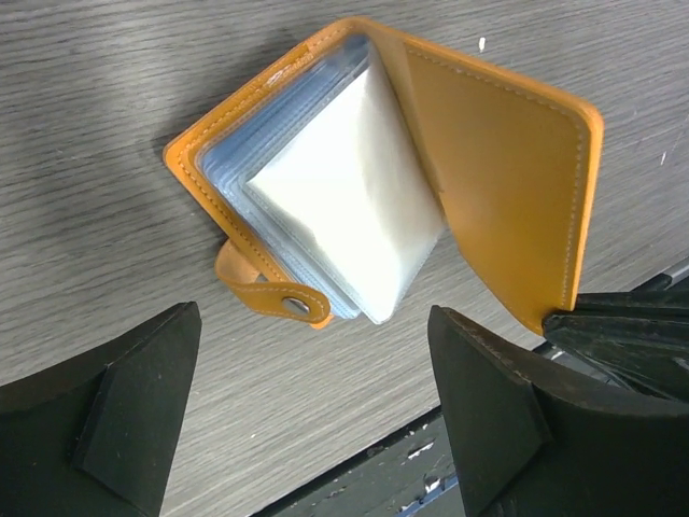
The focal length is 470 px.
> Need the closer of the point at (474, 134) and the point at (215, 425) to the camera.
the point at (474, 134)
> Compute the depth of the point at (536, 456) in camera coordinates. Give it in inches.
3.1 inches
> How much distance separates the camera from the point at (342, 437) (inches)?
9.6 inches
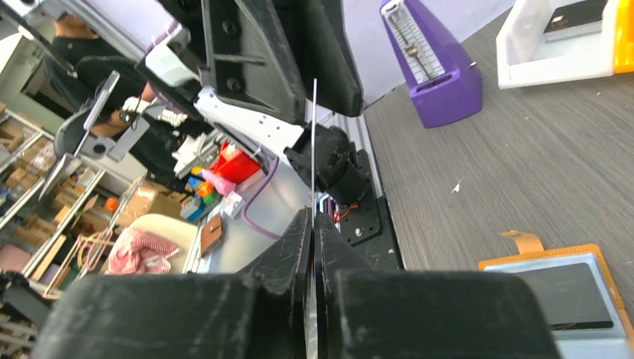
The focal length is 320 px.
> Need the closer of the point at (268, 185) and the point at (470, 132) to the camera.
the point at (470, 132)
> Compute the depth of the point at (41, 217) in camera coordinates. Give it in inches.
130.0 inches
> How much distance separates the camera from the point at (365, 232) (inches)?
18.9 inches
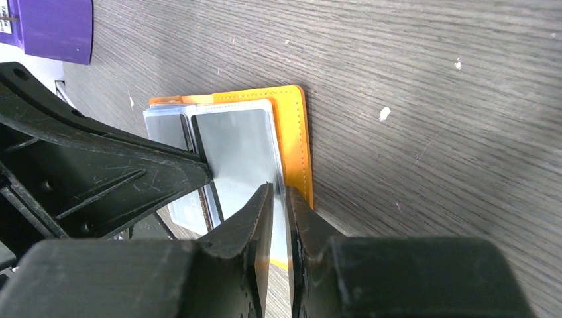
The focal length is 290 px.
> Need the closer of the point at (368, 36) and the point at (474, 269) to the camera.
the point at (474, 269)
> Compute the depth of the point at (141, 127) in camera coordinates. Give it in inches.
11.6 inches
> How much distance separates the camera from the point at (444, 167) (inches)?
4.0 inches
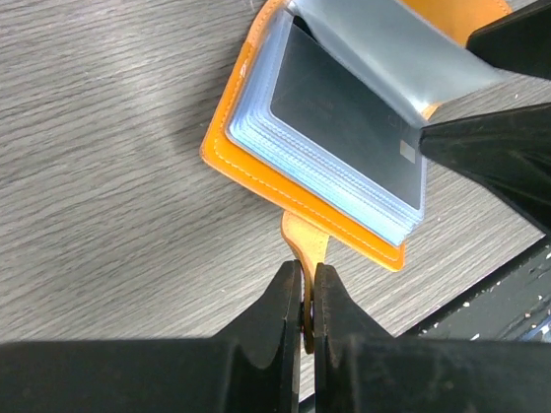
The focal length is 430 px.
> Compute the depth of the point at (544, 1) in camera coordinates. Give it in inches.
6.1 inches
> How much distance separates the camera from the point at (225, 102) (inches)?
6.3 inches
